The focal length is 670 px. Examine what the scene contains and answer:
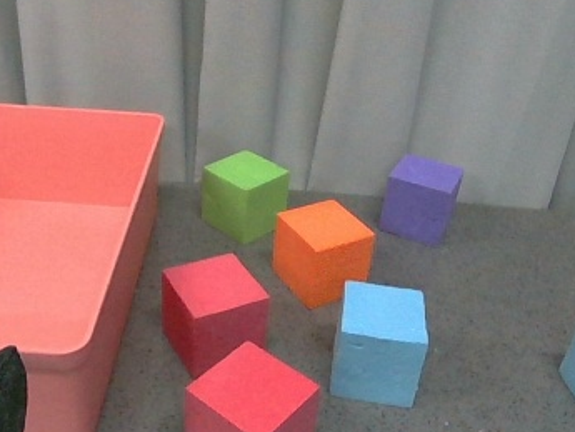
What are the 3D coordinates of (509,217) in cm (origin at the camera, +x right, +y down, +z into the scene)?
(23.6, 0.3, 73.2)

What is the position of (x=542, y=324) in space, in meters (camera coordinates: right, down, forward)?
(0.216, 0.093, 0.577)

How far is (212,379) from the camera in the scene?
398 mm

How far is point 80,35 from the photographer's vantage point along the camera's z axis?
655mm

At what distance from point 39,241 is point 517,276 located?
44.8 centimetres

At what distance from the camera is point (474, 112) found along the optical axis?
2.297ft

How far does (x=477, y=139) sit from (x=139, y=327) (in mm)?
406

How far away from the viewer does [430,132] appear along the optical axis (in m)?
0.721

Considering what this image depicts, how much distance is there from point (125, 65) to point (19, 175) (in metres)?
0.154

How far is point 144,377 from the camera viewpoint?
18.61 inches

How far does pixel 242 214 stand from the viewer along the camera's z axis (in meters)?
0.623

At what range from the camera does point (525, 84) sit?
675 millimetres

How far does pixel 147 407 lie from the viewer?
17.64 inches

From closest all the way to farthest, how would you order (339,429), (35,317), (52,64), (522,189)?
(339,429), (35,317), (52,64), (522,189)

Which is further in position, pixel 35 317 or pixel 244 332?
pixel 35 317

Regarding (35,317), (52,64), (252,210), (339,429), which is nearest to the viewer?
(339,429)

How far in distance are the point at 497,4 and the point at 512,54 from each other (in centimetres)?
5.0

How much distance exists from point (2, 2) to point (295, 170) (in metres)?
0.349

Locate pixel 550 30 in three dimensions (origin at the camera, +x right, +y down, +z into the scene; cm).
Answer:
(24.3, -17.1, 64.4)

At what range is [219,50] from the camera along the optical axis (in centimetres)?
64.8

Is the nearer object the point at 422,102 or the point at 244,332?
the point at 244,332

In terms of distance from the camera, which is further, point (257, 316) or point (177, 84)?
point (177, 84)

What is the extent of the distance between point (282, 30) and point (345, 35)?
0.065 metres
